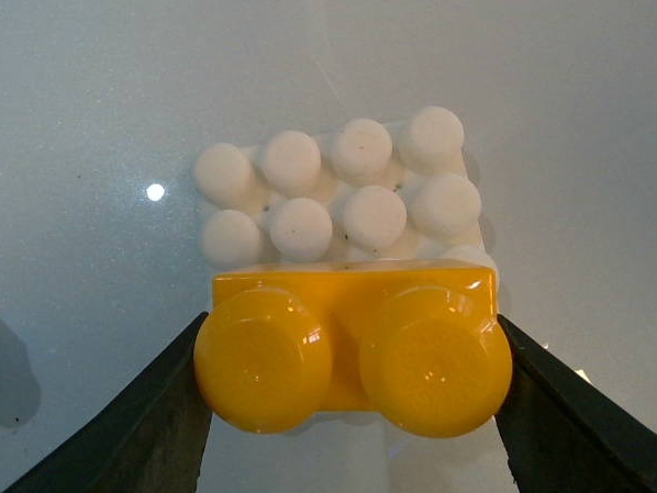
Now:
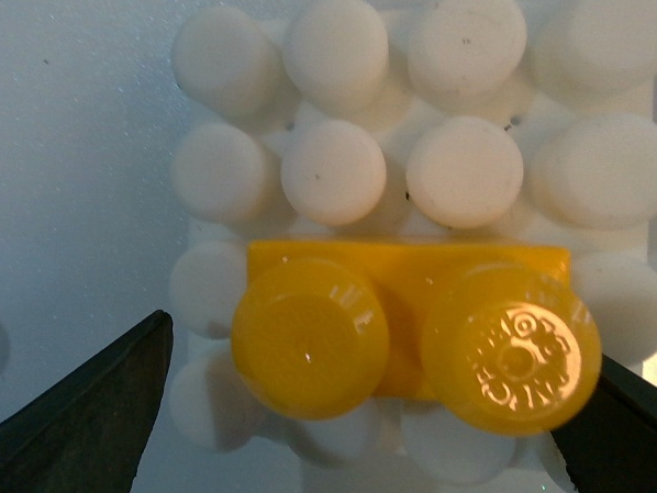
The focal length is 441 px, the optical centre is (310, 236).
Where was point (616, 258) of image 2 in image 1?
[464, 248]
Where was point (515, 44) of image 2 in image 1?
[387, 146]
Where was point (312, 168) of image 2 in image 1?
[288, 226]
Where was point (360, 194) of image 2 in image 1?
[319, 237]
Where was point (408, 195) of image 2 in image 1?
[346, 236]
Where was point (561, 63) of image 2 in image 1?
[413, 152]
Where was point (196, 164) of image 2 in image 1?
[215, 234]
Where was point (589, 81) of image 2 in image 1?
[428, 160]
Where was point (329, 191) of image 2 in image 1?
[300, 238]
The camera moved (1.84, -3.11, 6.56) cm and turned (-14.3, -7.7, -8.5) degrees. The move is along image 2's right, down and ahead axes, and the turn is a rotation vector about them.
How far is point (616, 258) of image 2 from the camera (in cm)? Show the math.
Match in image 1: (464, 248)
Lens distortion: small
With the camera's turn undone = (464, 248) rotated by (14.3, 7.7, 8.5) degrees = (543, 163)
Shift in y = 163 - 258 = -95 px
Pixels from centre = 163 - 236 = -73 px
Depth = (focal length × move down - pixels from centre × move ahead) / shift = (441 × (-3.11) - (-73) × 6.56) / (-95) = (-1371.51 - (-478.88)) / (-95) = -892.63 / (-95) = 9.4 cm
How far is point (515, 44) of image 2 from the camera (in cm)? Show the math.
Match in image 1: (387, 146)
Lens distortion: small
With the camera's turn undone = (387, 146) rotated by (14.3, 7.7, 8.5) degrees = (483, 36)
Shift in x = 483 - 515 = -32 px
Pixels from centre = 483 - 310 = 173 px
Depth = (focal length × move right - pixels from centre × move ahead) / shift = (441 × 1.84 - 173 × 6.56) / (-32) = (811.44 - 1134.88) / (-32) = -323.44 / (-32) = 10.1 cm
